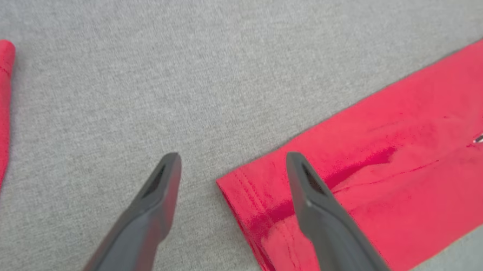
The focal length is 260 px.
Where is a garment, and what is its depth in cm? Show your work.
Position in the image: (444, 146)
Opposite edges: (375, 93), (456, 238)
Span in pixels = √((456 − 375)² + (238 − 93)²) = 166 px
Physical span ≈ 13.6 cm
Depth = focal length × physical span ÷ span in pixels = 260 × 13.6 ÷ 166 = 21.3 cm
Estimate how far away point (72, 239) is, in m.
0.156
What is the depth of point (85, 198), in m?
0.161
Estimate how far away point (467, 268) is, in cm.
22.1
